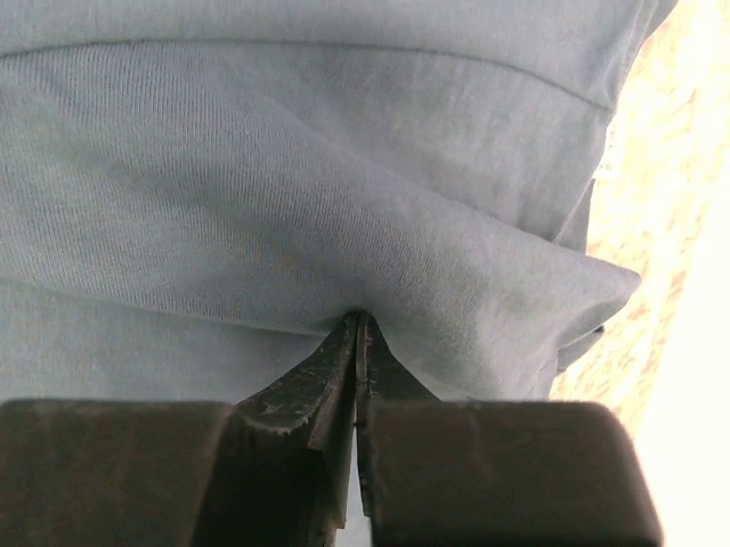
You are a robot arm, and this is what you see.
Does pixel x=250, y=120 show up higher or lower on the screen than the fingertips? Higher.
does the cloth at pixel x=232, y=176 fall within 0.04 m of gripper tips No.
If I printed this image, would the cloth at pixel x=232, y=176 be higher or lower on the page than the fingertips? Higher.
